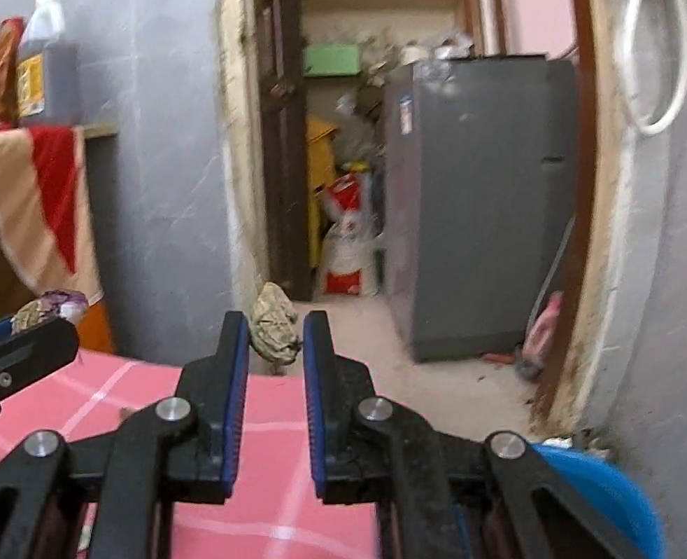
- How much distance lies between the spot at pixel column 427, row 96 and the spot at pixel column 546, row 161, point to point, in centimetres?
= 37.4
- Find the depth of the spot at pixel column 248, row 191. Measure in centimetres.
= 71.0
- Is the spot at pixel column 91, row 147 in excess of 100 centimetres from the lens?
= No.
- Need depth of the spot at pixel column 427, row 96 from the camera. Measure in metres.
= 0.954
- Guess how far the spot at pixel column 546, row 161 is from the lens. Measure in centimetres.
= 102.4
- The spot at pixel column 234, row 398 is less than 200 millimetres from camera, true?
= Yes.
